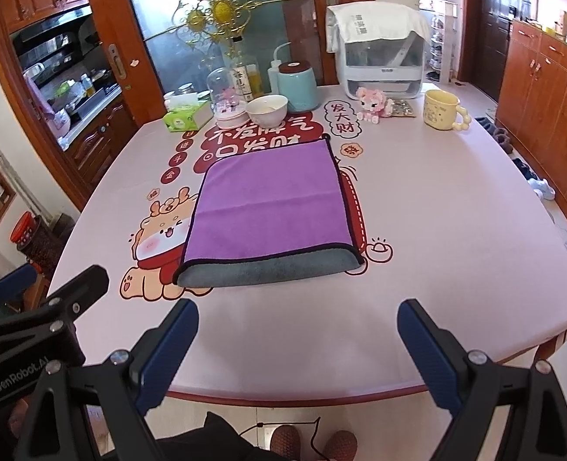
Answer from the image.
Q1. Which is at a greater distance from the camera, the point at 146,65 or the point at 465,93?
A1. The point at 465,93

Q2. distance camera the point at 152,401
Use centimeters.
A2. ~6.8 cm

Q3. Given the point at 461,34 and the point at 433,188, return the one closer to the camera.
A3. The point at 433,188

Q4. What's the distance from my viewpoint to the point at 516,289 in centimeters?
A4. ~28.9 cm

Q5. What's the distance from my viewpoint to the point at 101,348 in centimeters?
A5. ~35.1 cm

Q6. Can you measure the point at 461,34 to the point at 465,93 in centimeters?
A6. ~75.9 cm

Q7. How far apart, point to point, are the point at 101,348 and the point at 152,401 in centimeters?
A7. ~42.3 cm

